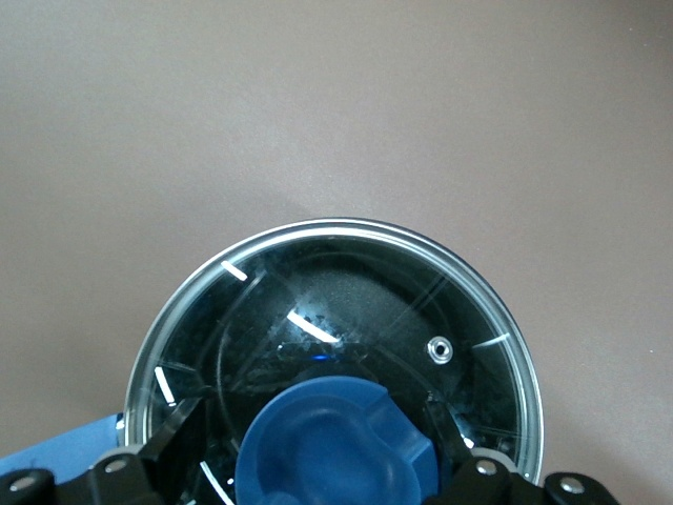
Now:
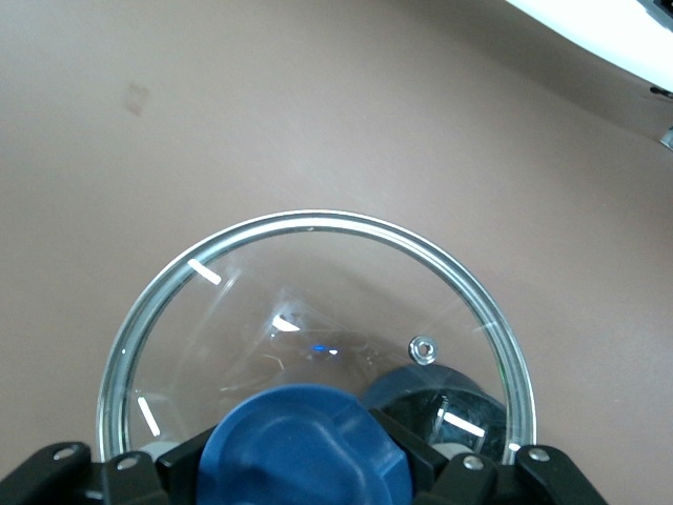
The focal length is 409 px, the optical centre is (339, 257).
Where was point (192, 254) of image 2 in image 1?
moved
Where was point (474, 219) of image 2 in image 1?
[445, 39]
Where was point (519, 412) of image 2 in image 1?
moved
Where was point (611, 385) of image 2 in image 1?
[643, 328]
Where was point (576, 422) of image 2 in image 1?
[585, 384]
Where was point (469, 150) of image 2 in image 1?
out of view
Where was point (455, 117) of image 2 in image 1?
out of view
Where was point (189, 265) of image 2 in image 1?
moved
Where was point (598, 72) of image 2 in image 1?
out of view
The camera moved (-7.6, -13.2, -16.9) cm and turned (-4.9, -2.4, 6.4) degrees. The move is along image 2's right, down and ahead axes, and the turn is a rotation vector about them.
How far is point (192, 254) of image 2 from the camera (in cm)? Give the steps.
Match in image 1: it moved, so can't triangulate
Depth by eye ≈ 18.3 cm
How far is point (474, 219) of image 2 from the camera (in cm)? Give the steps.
Match in image 1: (445, 39)
Lens distortion: small
Corrected for the turn = (445, 39) rotated by (4.9, 2.4, -6.4) degrees = (441, -23)
Disparity in y = -23 − 219 = -242 px
Pixels from centre = -23 − 257 = -280 px
Depth = (focal length × move down − pixels from centre × move ahead) ÷ disparity = (409 × (-13.2) − (-280) × (-16.9)) ÷ (-242) = (-5398.8 − 4732) ÷ (-242) = -10130.8 ÷ (-242) = 41.9 cm
